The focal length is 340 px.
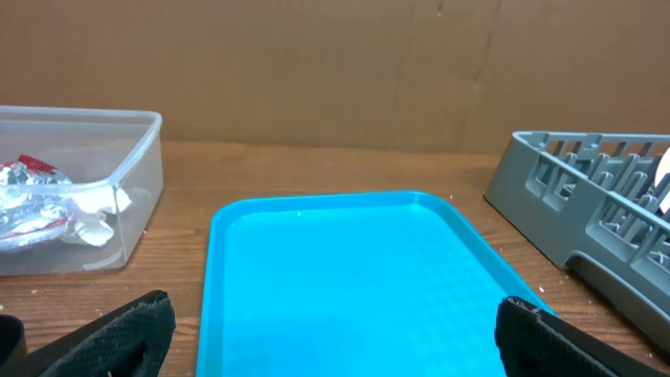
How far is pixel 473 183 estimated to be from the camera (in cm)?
55.4

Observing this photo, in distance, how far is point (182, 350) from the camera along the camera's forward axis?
0.258 m

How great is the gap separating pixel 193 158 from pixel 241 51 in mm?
184

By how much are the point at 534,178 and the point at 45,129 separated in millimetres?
599

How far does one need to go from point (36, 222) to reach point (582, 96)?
826mm

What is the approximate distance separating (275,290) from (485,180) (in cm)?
41.3

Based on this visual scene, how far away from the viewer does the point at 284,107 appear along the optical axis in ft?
1.911

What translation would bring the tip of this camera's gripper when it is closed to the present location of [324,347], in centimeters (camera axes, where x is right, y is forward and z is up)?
(-0.9, 17.4, -9.1)

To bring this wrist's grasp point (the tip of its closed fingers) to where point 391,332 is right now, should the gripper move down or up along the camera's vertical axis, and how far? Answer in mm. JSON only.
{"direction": "down", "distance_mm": 87}

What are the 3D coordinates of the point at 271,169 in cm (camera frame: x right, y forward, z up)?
(-10.0, 52.9, 3.2)

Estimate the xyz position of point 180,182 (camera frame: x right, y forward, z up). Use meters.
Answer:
(-0.215, 0.468, 0.009)

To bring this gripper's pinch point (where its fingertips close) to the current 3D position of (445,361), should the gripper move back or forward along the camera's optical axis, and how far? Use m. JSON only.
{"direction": "forward", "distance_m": 0.173}

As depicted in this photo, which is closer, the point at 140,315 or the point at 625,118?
the point at 140,315

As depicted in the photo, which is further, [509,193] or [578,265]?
[509,193]

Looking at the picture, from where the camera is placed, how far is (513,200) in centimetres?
45.8

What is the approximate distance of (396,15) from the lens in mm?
529

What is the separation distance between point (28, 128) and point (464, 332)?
522 millimetres

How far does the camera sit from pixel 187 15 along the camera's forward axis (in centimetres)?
49.7

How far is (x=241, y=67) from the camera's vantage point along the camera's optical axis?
543 millimetres

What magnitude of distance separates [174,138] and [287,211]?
0.295 m

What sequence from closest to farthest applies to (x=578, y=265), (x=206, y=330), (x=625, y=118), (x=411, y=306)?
(x=206, y=330) < (x=411, y=306) < (x=578, y=265) < (x=625, y=118)

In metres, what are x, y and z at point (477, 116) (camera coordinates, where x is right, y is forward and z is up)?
(0.264, 0.632, 0.136)

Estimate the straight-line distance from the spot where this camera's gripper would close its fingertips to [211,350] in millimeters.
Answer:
199

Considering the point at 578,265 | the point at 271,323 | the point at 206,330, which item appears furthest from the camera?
the point at 578,265

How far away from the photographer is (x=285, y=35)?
0.526 meters

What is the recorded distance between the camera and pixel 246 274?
0.329m

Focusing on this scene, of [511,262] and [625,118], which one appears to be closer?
[511,262]
